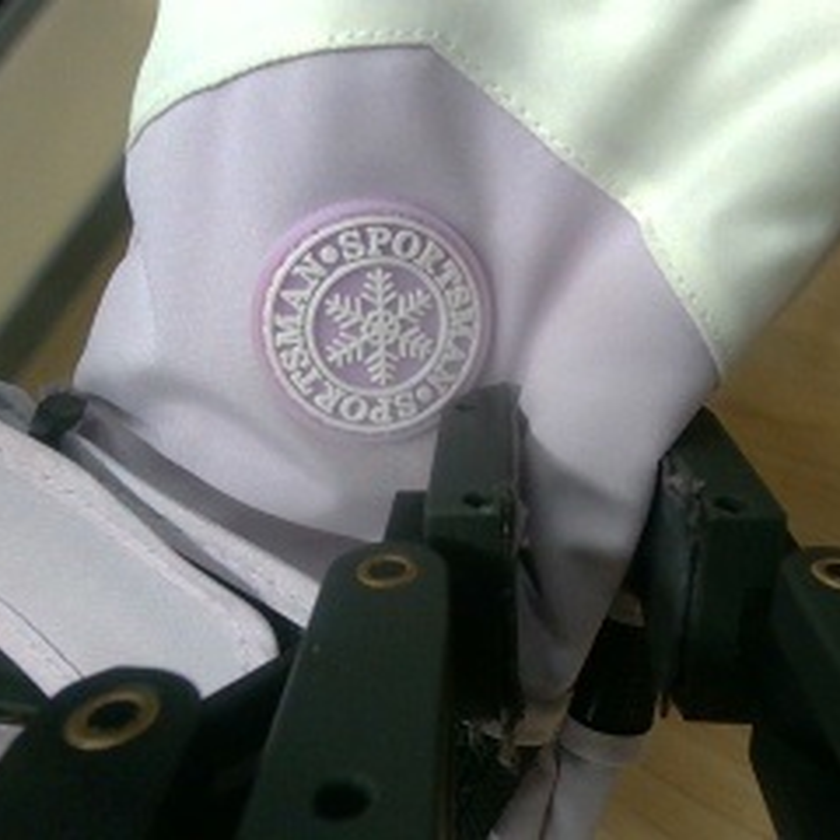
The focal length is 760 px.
**Question:** Estimate depth: the round snowflake badge at 376,323. (Unit: millimetres) Just the number.
**Answer:** 83

**Question:** Quick check: width of the round snowflake badge at 376,323 (millimetres)? Just the number.
**Answer:** 23

